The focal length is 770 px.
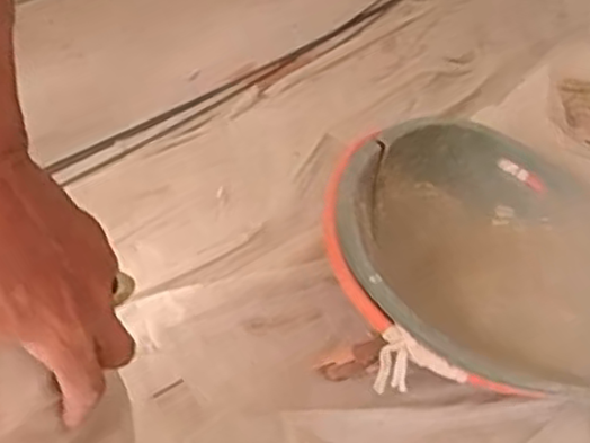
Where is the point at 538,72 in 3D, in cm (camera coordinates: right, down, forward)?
(47.5, -29.0, 148.2)

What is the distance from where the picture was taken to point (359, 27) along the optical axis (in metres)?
1.819

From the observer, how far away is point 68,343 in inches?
14.67

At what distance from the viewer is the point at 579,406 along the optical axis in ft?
2.810

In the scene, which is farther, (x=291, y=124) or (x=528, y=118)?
(x=291, y=124)

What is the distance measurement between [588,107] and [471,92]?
0.746 ft

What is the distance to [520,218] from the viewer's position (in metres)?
1.115

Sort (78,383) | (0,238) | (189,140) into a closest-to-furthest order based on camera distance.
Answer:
(0,238) → (78,383) → (189,140)

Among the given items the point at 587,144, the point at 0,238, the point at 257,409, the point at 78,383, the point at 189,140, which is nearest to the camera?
the point at 0,238

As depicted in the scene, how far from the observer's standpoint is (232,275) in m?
1.134

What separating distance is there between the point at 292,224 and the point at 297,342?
0.232m

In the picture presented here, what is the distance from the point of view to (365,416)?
33.73 inches

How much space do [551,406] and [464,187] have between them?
16.03 inches

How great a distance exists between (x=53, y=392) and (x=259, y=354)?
0.630m

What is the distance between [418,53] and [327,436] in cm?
104.6

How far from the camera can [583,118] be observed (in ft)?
4.557

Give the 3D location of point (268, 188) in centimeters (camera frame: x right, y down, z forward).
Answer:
(-4.0, -5.3, 131.5)

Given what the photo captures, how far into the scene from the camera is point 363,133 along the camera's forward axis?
146.9cm

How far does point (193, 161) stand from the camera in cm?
145.1

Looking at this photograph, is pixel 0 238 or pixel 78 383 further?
pixel 78 383

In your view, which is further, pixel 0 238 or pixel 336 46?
pixel 336 46

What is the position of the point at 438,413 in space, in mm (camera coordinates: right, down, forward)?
(162, 217, 853)

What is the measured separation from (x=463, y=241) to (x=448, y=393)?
11.44 inches
